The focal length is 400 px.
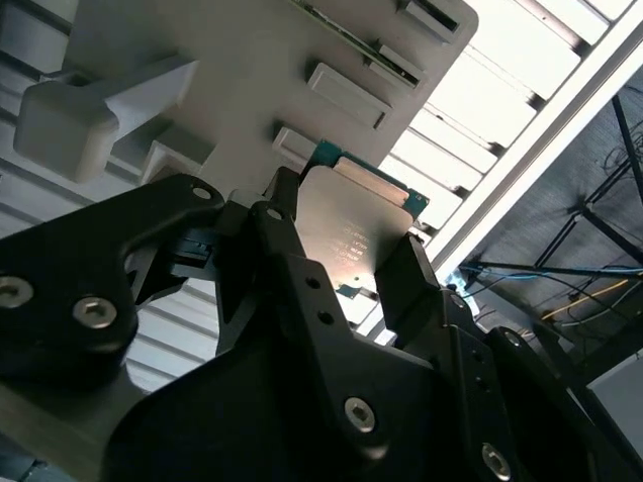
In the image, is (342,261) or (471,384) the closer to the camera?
(471,384)

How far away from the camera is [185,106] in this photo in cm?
27.0

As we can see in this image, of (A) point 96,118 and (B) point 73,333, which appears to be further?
(A) point 96,118

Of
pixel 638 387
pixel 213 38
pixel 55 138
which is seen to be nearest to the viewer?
pixel 55 138

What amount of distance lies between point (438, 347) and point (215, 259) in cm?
6.0

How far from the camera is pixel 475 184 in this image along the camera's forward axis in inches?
12.06

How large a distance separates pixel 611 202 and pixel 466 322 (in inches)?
54.79

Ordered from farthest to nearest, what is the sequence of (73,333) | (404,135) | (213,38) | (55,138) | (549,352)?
(549,352)
(404,135)
(213,38)
(55,138)
(73,333)

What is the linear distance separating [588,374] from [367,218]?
4.473 ft

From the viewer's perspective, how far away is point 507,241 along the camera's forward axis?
1.28 m

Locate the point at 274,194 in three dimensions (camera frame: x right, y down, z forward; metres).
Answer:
(-0.015, -0.015, 0.126)

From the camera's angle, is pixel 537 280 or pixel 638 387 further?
pixel 537 280

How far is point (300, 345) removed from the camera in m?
0.07

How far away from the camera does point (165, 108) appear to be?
24.6 cm

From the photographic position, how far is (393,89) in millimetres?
264

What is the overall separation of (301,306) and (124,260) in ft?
0.11

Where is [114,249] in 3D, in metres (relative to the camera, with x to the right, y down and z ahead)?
(-0.039, 0.002, 0.074)

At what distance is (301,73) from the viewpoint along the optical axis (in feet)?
0.85

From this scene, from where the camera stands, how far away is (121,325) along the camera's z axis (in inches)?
2.42

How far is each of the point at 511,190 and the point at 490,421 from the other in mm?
270

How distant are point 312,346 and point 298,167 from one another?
0.23 metres

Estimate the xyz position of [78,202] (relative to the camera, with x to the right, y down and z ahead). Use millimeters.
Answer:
(-194, -31, 315)

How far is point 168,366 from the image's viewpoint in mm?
409
